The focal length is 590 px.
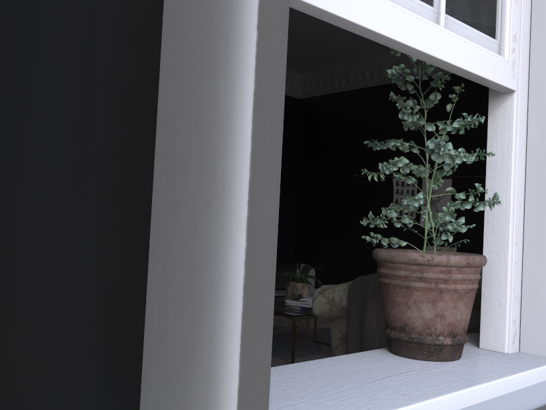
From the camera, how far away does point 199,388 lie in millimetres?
936

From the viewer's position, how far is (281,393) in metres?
1.43

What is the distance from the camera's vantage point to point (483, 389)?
1.61 metres

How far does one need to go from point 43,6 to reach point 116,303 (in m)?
0.51

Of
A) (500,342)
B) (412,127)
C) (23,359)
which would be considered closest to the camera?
(23,359)

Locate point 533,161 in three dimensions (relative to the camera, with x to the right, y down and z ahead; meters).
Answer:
(0.94, -0.16, 2.11)

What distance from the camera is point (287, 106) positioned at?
9896 millimetres

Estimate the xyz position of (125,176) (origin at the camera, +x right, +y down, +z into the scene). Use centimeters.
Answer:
(-26, -5, 104)

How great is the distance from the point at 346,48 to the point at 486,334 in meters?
6.87

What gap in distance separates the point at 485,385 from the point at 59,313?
3.90 feet

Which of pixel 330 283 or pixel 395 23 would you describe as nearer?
pixel 395 23

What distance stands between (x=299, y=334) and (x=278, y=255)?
2.77 metres

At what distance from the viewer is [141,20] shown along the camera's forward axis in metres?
1.06

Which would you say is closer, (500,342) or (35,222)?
(35,222)

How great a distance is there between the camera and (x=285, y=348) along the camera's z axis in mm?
6285

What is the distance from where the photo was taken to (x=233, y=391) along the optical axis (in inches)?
34.5

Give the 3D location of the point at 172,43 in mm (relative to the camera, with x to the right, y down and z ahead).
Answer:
(-183, -291, 1060)

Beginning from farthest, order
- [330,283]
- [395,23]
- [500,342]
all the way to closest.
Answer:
[330,283]
[500,342]
[395,23]

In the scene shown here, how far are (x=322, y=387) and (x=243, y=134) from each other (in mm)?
850

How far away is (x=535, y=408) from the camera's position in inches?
61.9

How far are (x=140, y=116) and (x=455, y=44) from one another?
3.72ft

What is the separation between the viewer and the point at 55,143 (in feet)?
3.13

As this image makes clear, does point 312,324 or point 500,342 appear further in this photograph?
point 312,324
